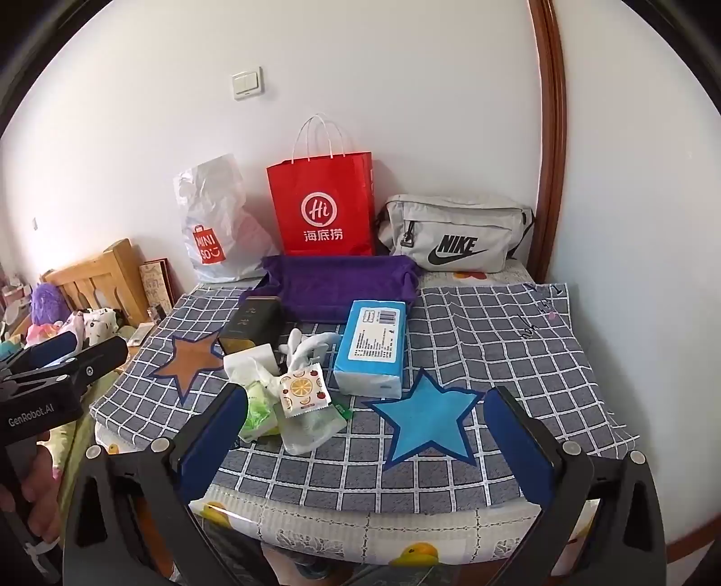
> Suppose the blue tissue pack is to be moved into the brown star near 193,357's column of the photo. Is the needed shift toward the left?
Yes.
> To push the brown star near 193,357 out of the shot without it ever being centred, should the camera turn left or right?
Right.
